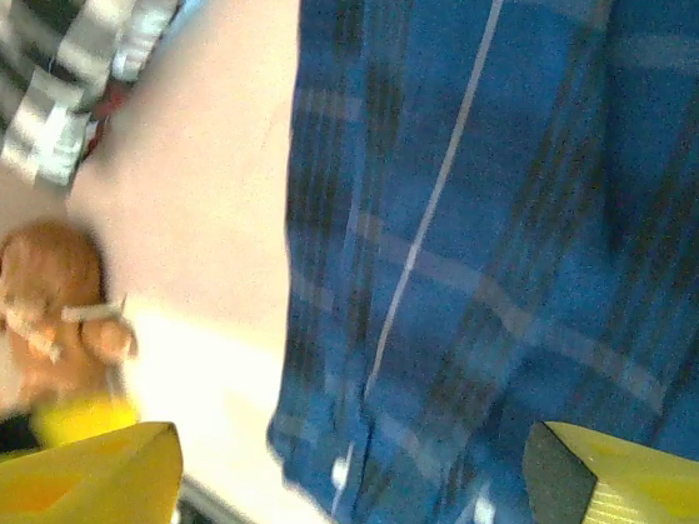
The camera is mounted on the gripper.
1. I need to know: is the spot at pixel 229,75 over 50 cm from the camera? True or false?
false
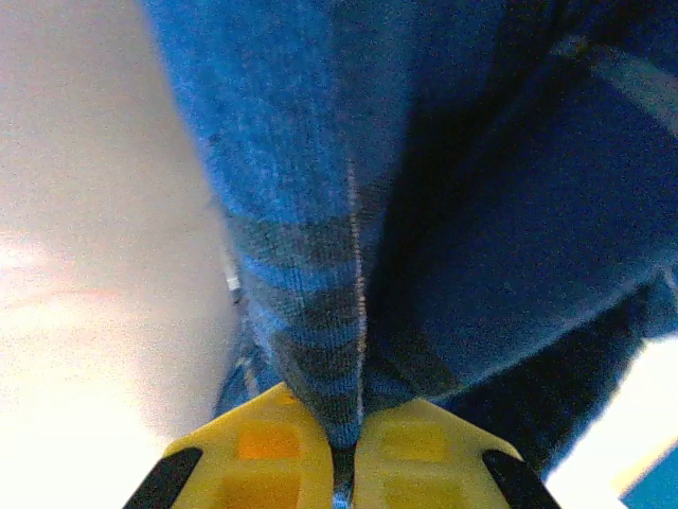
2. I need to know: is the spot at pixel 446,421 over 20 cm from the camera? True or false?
false
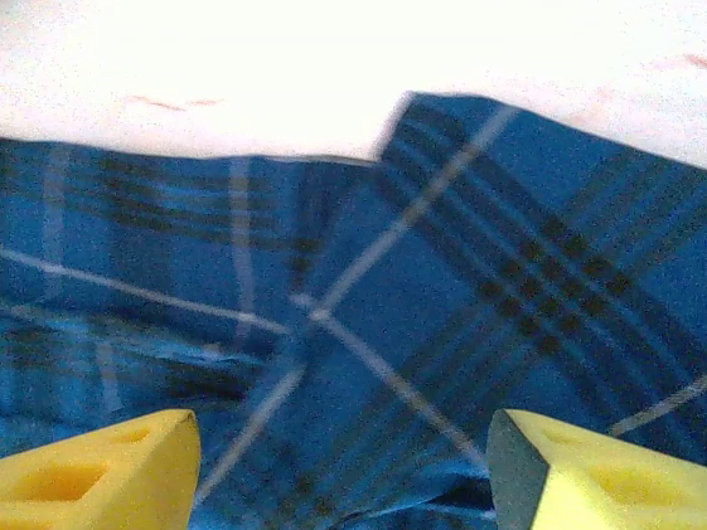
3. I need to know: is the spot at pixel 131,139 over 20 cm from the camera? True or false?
true
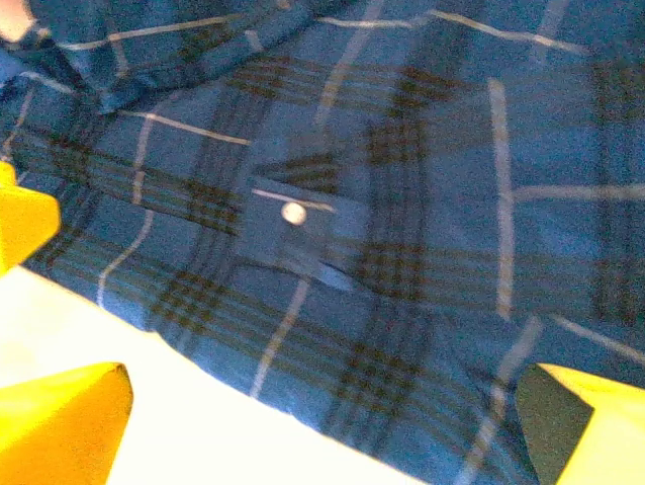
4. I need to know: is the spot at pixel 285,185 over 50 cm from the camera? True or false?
false
